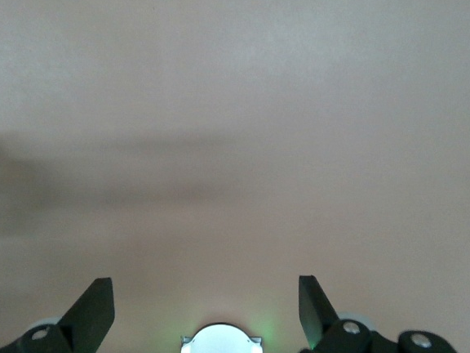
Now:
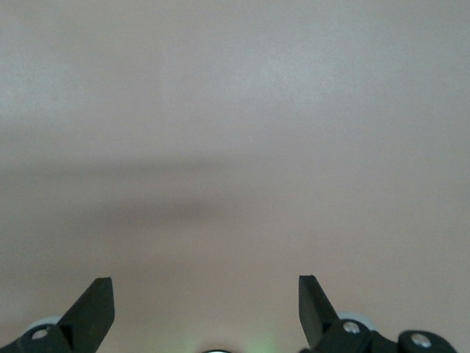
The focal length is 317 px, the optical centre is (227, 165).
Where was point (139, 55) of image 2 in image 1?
[136, 20]
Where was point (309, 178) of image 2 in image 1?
[316, 151]
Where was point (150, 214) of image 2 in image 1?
[151, 188]
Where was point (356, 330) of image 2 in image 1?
on the gripper
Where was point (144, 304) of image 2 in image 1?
[147, 278]
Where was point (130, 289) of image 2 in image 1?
[132, 264]
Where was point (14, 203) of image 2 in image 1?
[10, 177]
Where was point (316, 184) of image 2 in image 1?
[322, 157]
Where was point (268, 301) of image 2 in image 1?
[272, 276]
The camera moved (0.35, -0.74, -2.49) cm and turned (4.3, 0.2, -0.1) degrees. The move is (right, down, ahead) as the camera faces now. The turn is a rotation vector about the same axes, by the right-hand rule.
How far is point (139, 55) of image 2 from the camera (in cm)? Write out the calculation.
In image 1: (136, 20)
Lens distortion: small
Without the rotation = (136, 20) rotated by (-4.3, -0.2, 0.1) degrees = (138, 48)
Parallax in y = 48 - 55 = -7 px, too small to triangulate
Depth ≈ 61.1 cm
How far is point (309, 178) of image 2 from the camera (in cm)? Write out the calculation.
In image 1: (316, 151)
Lens distortion: small
Without the rotation = (316, 151) rotated by (-4.3, -0.2, 0.1) degrees = (315, 175)
Parallax in x = 315 - 309 = 6 px, too small to triangulate
Depth ≈ 64.9 cm
